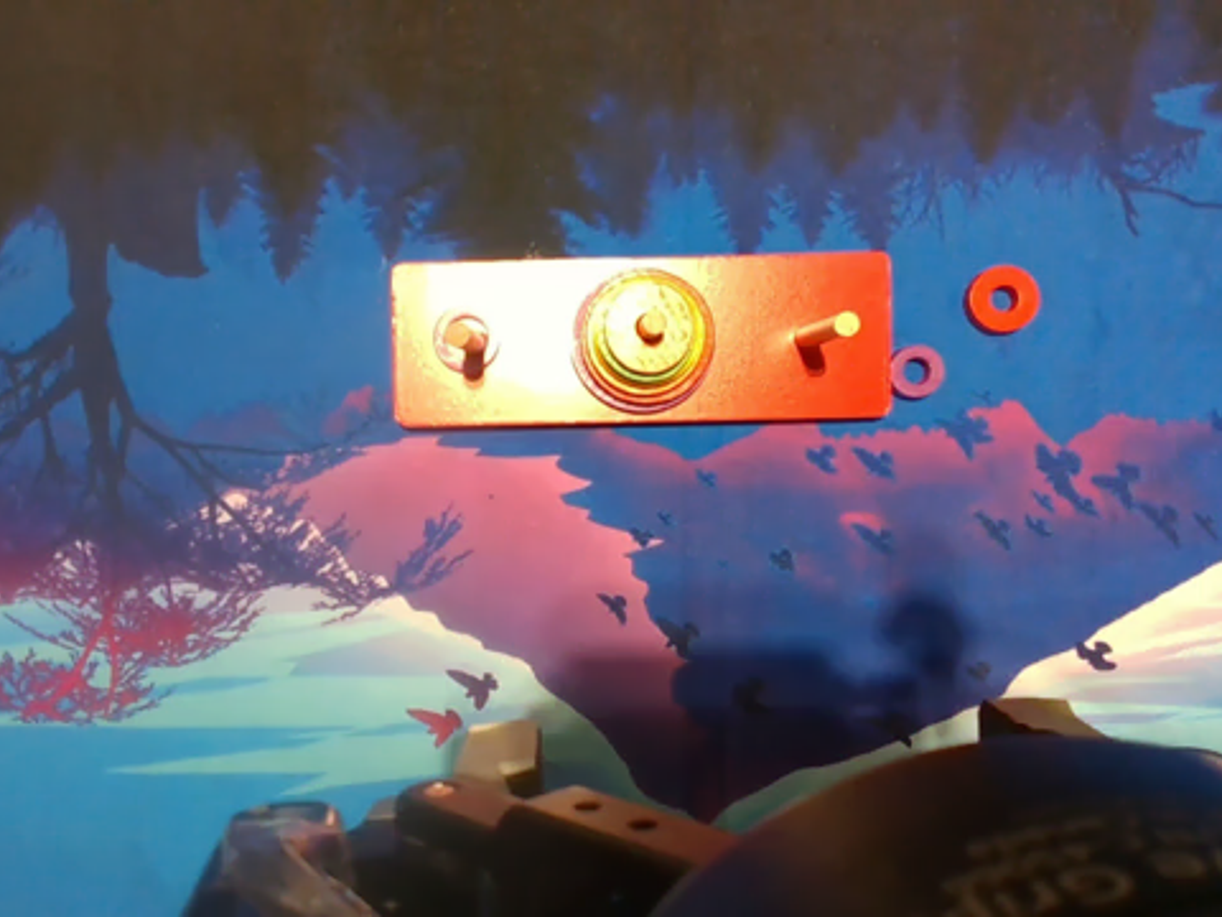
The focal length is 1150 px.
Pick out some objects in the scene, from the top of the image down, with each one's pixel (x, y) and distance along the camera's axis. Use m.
1. red ring: [1027, 296]; 0.416 m
2. red peg board: [530, 309]; 0.414 m

